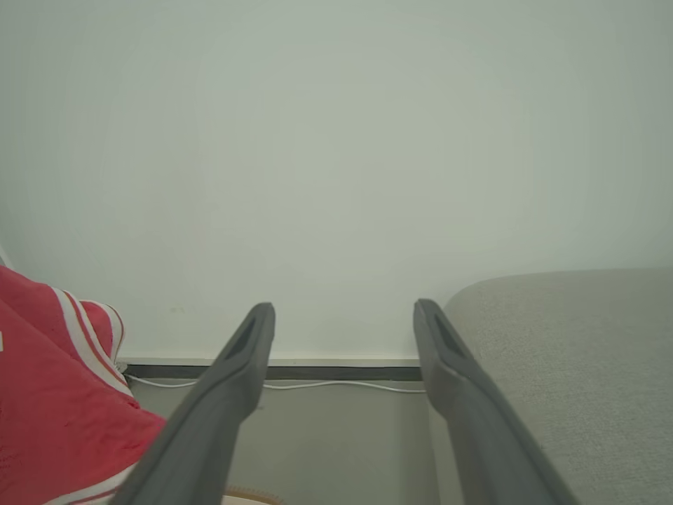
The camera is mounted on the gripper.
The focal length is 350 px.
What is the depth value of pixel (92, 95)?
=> 57.8 cm
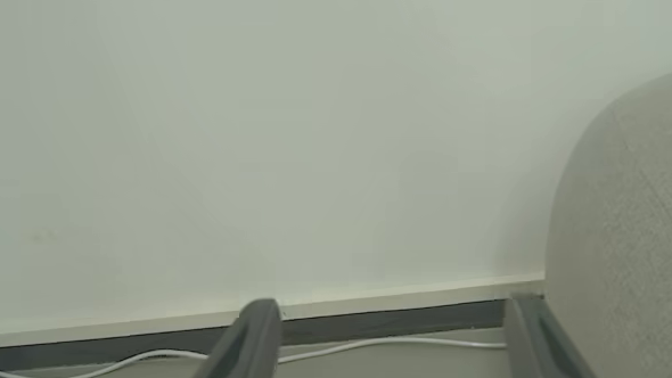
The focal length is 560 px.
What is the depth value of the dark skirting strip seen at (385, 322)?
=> 66.4 cm
